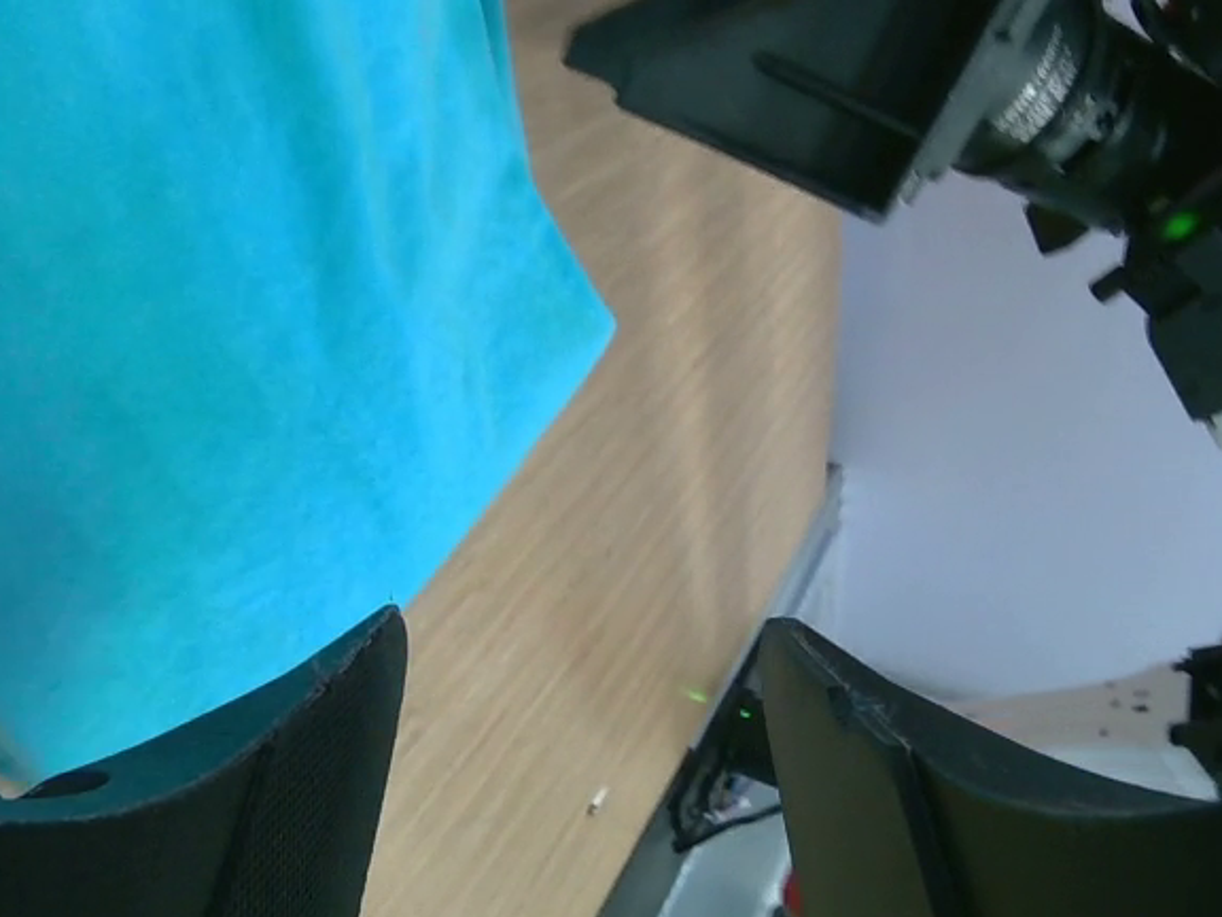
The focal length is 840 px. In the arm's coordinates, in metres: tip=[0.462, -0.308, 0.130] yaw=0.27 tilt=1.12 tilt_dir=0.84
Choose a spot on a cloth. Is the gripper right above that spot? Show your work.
Cloth: at (262, 308)
Spot straight below the gripper: (241, 520)
Gap right in the image ≈ 0.011 m
Gap up in the image ≈ 0.047 m
Image right, in the arm's axes = (cos(yaw), sin(yaw)) = (cos(0.27), sin(0.27)) = (0.964, 0.267)
Image up, in the arm's axes = (-sin(yaw), cos(yaw)) = (-0.267, 0.964)
Move = gap right × image right + gap up × image up = 0.011 × (0.964, 0.267) + 0.047 × (-0.267, 0.964) = (-0.002, 0.048) m
New position = tip + move = (0.462, -0.308) + (-0.002, 0.048) = (0.460, -0.260) m
Distance to move = √((-0.002)² + 0.048²) = 0.048 m
Lined up (within 0.02 m)? 0.048 ≥ 0.02, so no
